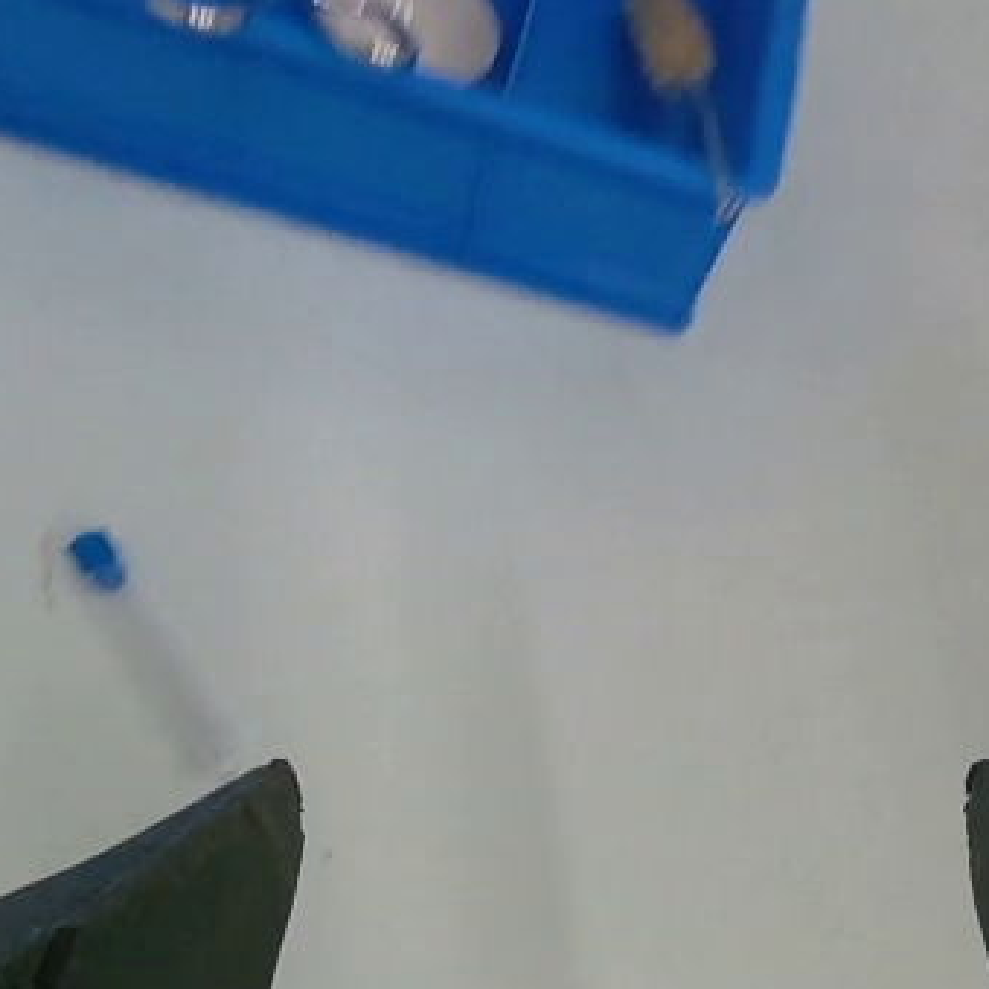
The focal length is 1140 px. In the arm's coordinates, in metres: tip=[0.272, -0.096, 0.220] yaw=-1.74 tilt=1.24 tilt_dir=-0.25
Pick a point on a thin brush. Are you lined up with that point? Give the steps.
Thin brush: at (670, 30)
Spot straight below the gripper: (481, 953)
Gap right in the image ≈ 0.055 m
Gap up in the image ≈ 0.345 m
Image right, in the arm's axes = (cos(yaw), sin(yaw)) = (cos(-1.74), sin(-1.74)) = (-0.168, -0.986)
Image up, in the arm's axes = (-sin(yaw), cos(yaw)) = (0.986, -0.168)
Move = gap right × image right + gap up × image up = 0.055 × (-0.168, -0.986) + 0.345 × (0.986, -0.168) = (0.331, -0.112) m
Goal = tip + move = (0.272, -0.096) + (0.331, -0.112) = (0.603, -0.208) m
Length of the move = √(0.331² + (-0.112)²) = 0.349 m
Lined up (within 0.02 m)? 0.349 ≥ 0.02, so no
